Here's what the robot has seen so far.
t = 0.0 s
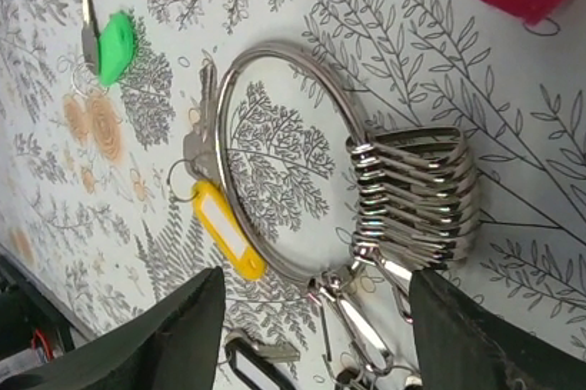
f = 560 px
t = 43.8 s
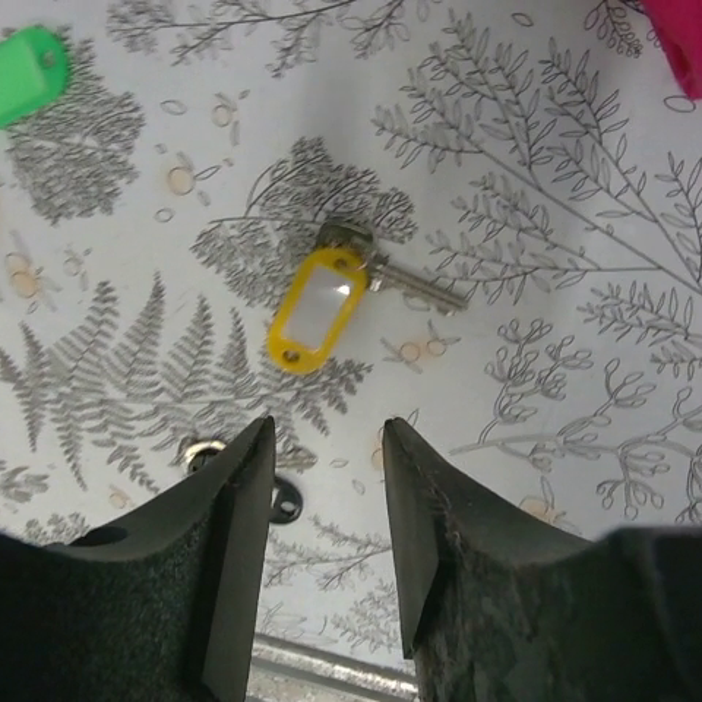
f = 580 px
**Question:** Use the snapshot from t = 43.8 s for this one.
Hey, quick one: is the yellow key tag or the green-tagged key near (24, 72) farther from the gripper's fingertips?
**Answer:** the green-tagged key

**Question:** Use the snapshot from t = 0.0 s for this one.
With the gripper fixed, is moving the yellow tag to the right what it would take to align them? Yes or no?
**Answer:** yes

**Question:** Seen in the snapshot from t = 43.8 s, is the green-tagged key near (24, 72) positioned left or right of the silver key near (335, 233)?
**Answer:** left

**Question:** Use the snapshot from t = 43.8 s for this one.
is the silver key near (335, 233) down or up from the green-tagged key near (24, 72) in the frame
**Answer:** down

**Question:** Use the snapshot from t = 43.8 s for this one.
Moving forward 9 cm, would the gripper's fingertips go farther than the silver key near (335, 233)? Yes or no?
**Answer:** yes

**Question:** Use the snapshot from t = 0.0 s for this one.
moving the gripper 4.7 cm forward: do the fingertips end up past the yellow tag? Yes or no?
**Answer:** no

